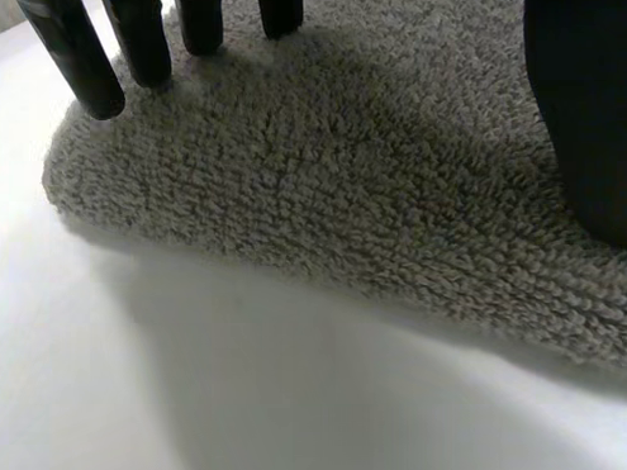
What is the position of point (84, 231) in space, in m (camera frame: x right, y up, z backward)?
(-0.091, 0.002, -0.194)

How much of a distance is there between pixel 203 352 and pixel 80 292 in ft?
0.190

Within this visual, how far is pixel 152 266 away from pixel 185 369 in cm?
4.5

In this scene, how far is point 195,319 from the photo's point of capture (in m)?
0.153

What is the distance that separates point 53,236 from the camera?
19.6 cm

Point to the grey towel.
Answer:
[369,157]

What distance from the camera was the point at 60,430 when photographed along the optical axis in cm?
13.4

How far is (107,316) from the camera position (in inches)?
6.33

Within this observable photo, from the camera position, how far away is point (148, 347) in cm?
14.8

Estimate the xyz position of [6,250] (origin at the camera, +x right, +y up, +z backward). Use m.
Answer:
(-0.126, -0.006, -0.199)

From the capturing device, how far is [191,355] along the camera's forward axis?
0.144 m

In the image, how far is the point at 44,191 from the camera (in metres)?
0.219

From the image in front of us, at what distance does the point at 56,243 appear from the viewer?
0.192 meters
